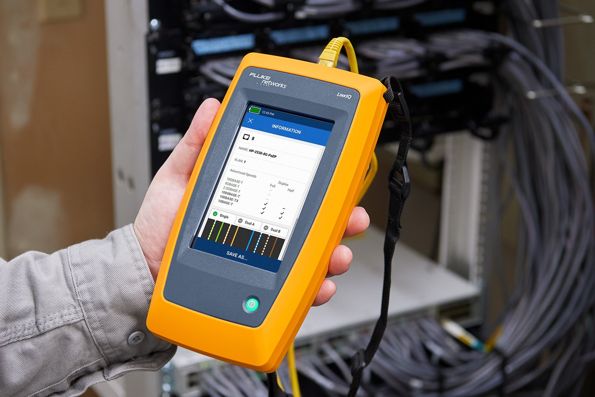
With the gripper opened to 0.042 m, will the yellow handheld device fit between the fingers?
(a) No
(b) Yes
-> (a)
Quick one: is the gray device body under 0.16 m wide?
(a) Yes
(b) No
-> (a)
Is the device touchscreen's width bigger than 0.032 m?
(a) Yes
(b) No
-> (a)
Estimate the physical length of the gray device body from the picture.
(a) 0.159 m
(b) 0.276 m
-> (a)
